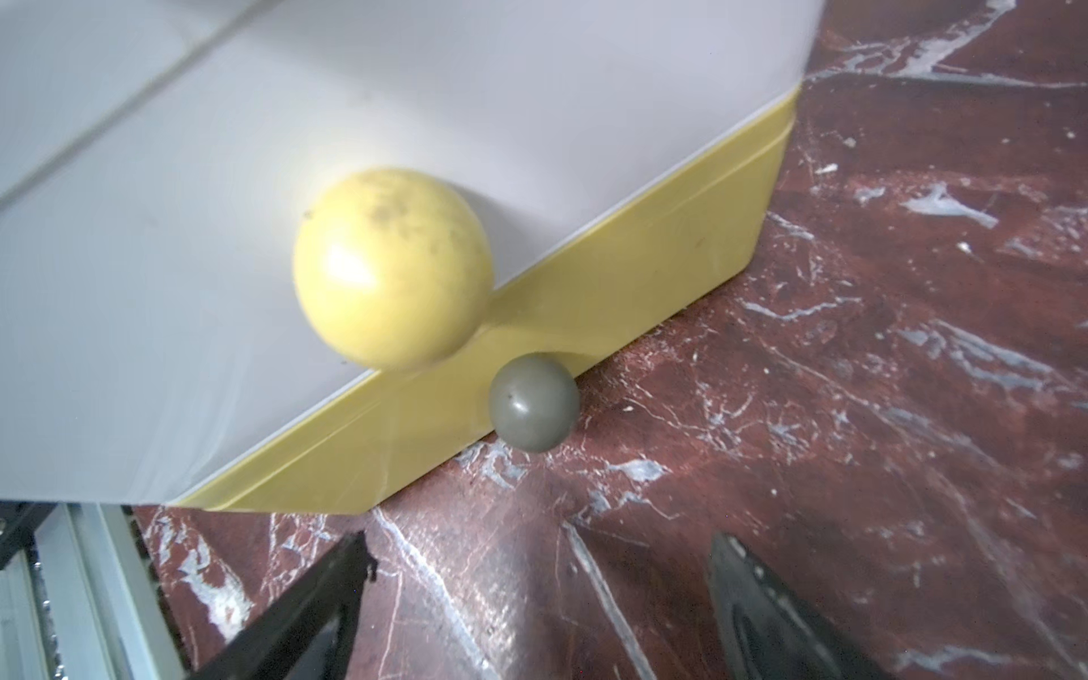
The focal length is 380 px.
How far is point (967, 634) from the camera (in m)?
0.099
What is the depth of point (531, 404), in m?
0.110
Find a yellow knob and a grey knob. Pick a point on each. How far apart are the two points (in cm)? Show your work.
Yellow knob: pixel (392, 267), depth ≈ 4.7 cm
Grey knob: pixel (534, 403), depth ≈ 11.0 cm
Offset across the image ≈ 3.1 cm
Depth offset = 11.0 − 4.7 = 6.3 cm
Total distance = √(offset across the image² + depth offset²) = √(3.1² + 6.3²) = 7.0 cm
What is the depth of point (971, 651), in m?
0.098
